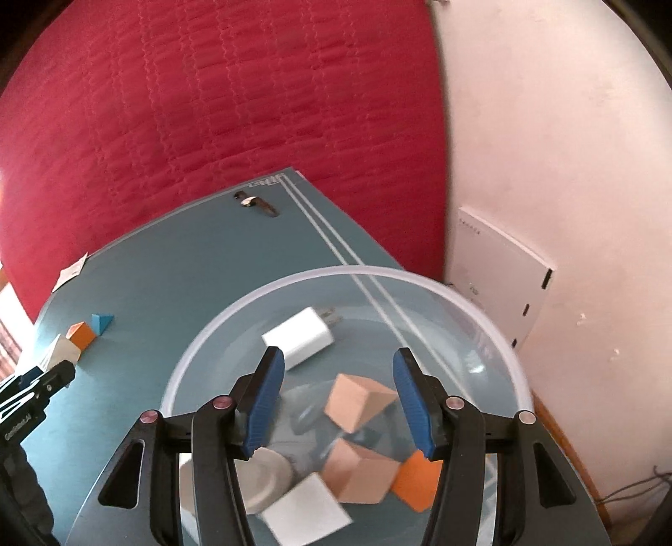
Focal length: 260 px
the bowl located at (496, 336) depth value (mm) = 142
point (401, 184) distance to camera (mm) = 733
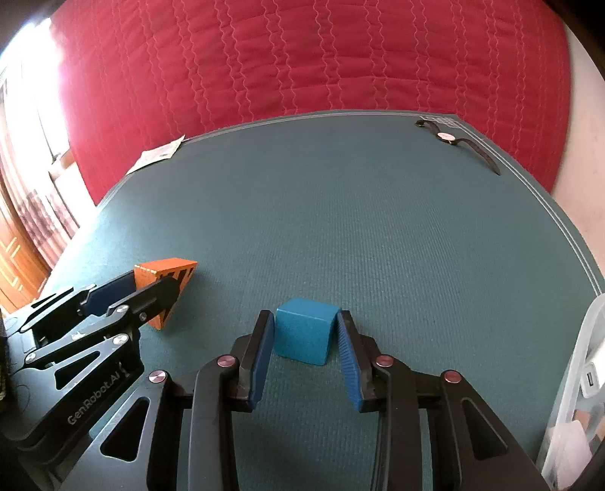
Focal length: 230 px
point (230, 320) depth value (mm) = 141
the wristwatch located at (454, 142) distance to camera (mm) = 265
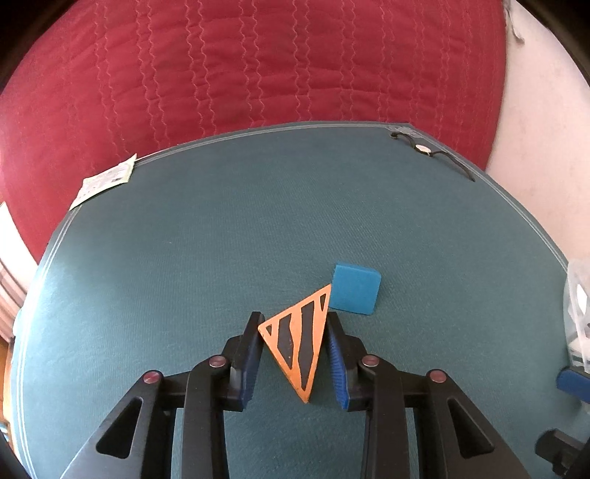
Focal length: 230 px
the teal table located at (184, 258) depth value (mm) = 175
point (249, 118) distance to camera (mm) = 390
